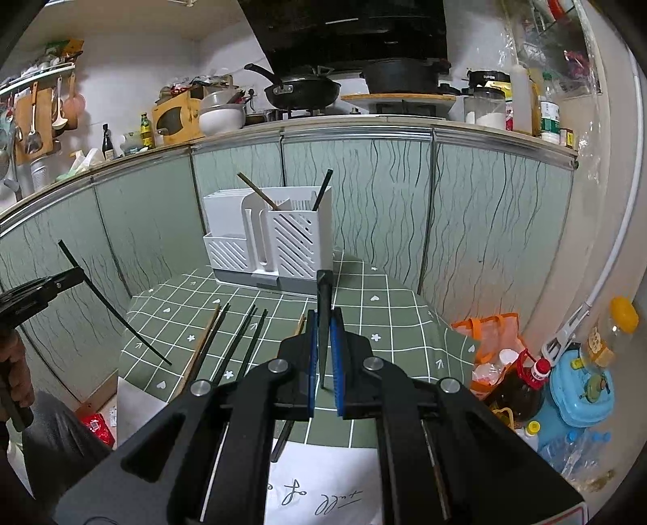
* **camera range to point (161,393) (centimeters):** 25.6
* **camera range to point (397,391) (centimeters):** 6.6
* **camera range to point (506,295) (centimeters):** 61.3
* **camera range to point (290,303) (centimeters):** 43.4
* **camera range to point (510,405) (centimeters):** 37.4
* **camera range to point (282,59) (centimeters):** 97.3
